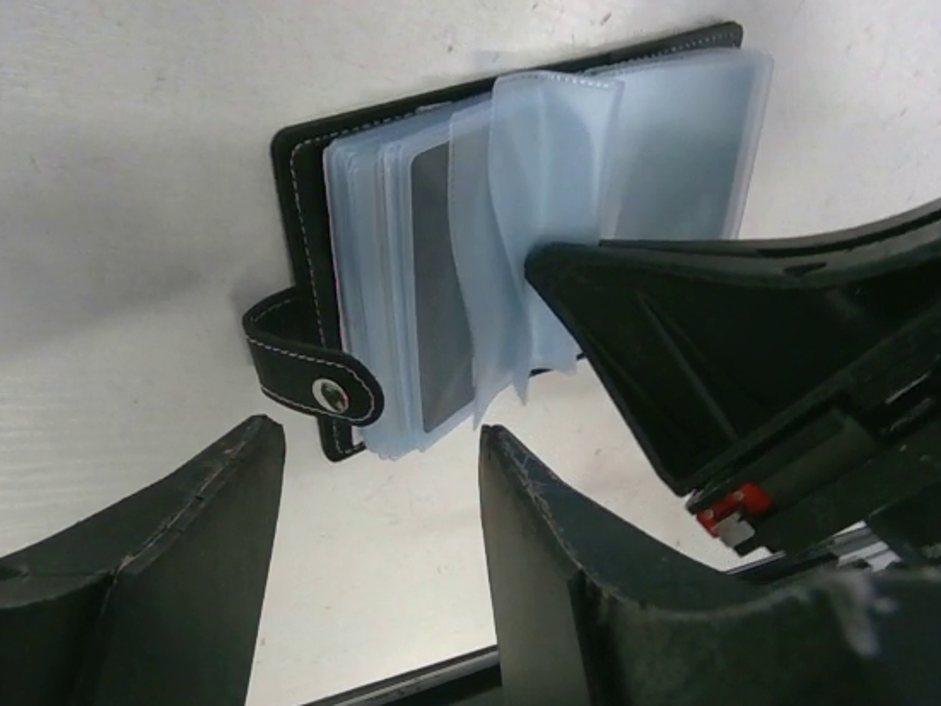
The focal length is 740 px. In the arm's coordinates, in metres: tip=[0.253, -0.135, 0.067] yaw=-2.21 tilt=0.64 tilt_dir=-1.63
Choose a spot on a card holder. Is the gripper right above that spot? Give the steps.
Card holder: at (318, 382)
Where the gripper would land: (318, 373)
Offset right in the image ≈ 0.000 m
Offset up in the image ≈ -0.002 m
Image right, in the arm's axes = (cos(yaw), sin(yaw)) = (cos(-2.21), sin(-2.21)) = (-0.597, -0.803)
Image up, in the arm's axes = (-sin(yaw), cos(yaw)) = (0.803, -0.597)
Move = offset right * image right + offset up * image up = 0.000 * (-0.597, -0.803) + (-0.002) * (0.803, -0.597) = (-0.002, 0.001) m
Target = tip + move = (0.253, -0.135) + (-0.002, 0.001) = (0.251, -0.134) m
Length of the move = sqrt((-0.002)^2 + 0.001^2) = 0.002 m
Lined up (within 0.02 m)? 0.002 < 0.02, so yes
